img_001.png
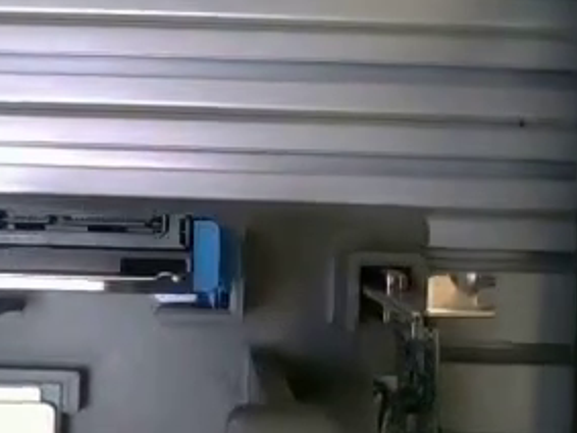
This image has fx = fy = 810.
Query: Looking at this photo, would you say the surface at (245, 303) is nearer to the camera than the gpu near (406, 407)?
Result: no
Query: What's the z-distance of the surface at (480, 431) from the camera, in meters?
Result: 0.351m
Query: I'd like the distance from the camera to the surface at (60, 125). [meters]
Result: 0.344m
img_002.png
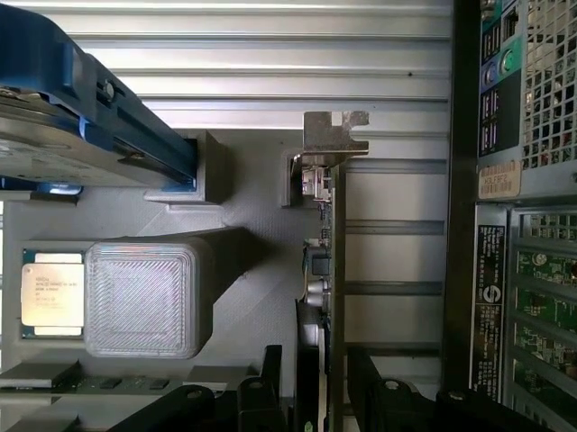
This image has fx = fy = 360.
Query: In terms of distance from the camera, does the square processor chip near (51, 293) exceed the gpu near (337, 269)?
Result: yes
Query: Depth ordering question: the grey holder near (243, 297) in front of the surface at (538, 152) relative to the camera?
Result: no
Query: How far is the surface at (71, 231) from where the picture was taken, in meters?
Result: 0.224m
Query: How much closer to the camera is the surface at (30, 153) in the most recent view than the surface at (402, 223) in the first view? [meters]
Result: 0.221m
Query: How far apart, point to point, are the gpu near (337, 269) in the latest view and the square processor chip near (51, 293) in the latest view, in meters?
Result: 0.175m
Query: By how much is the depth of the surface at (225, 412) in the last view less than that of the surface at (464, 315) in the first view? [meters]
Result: 0.245m
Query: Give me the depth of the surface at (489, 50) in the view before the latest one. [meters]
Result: 0.359m
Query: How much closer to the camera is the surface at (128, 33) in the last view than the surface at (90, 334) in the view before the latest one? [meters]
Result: 0.104m
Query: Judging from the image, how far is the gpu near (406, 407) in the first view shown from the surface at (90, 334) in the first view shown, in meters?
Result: 0.136m
